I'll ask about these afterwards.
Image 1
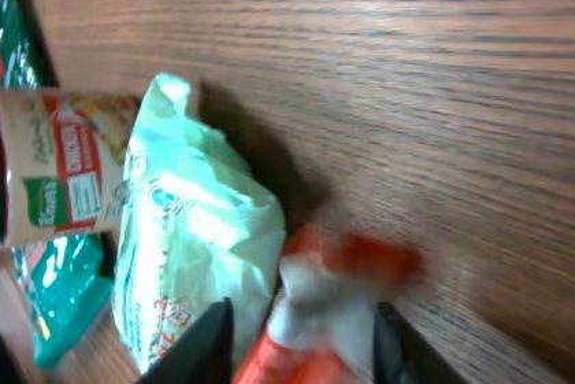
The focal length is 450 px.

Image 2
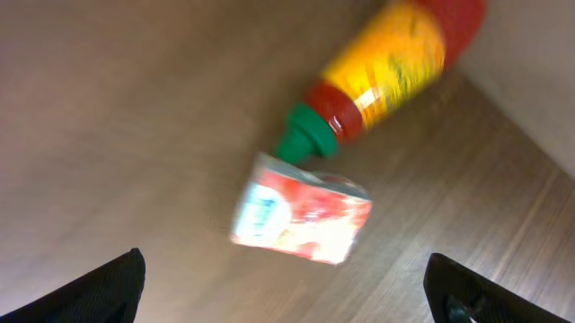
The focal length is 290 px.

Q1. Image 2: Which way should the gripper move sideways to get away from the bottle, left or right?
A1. Left

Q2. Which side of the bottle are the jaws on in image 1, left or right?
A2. Right

